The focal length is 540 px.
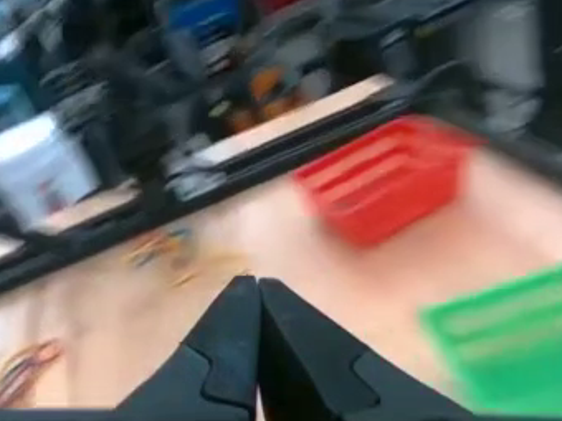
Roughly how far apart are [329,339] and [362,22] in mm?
2363

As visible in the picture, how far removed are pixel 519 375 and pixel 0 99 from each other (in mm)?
2756

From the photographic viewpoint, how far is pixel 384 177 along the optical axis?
628 mm

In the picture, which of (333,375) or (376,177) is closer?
(333,375)

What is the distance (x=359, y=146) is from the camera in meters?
0.61

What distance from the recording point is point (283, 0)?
3.54 metres

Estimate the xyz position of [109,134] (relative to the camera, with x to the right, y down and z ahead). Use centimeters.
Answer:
(-20.7, -9.2, 62.5)

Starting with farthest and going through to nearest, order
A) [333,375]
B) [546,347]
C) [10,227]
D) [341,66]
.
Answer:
[341,66], [10,227], [546,347], [333,375]

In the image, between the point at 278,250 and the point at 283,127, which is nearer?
the point at 278,250

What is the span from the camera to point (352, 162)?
0.61 metres

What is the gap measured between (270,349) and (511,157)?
1.825ft

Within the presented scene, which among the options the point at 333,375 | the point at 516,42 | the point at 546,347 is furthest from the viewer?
the point at 516,42

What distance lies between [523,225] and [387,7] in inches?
81.60

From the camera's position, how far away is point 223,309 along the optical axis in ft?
0.29

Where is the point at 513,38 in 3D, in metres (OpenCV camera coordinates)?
(1.204, -0.903, 2.961)

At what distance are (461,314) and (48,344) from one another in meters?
0.42

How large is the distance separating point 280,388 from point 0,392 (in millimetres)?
535

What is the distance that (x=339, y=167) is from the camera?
0.61m

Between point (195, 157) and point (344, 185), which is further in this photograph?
point (195, 157)

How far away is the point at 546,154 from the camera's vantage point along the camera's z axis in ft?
1.81

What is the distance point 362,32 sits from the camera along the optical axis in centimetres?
216.8

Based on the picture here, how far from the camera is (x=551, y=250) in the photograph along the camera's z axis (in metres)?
0.47

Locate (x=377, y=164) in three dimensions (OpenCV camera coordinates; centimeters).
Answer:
(10.7, -5.2, 62.3)
